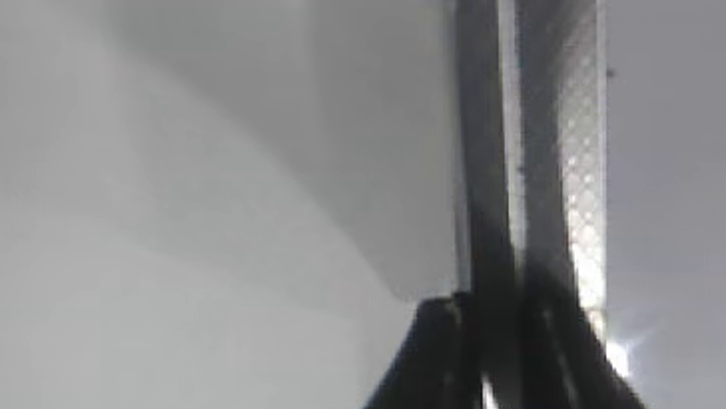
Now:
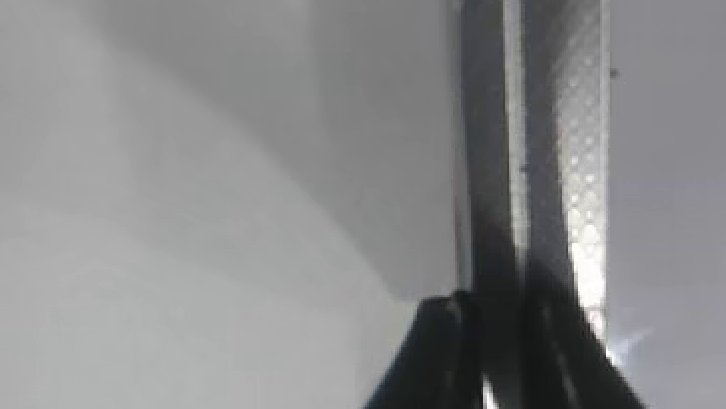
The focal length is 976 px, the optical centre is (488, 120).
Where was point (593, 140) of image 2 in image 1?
[590, 141]
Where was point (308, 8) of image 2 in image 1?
[318, 16]
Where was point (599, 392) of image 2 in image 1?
on the gripper
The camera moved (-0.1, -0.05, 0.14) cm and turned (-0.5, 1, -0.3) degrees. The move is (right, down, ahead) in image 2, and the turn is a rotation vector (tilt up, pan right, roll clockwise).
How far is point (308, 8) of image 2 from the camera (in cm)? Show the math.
Same point in image 1: (318, 16)
Lens distortion: small
Without the rotation = (318, 16) rotated by (0.5, -1, 0.3) degrees = (301, 6)
Disparity in x = 301 - 308 = -7 px, too small to triangulate
Depth ≈ 11.0 cm
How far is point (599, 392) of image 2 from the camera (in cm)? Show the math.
Same point in image 1: it moves with the camera, so can't triangulate
Depth ≈ 9.3 cm
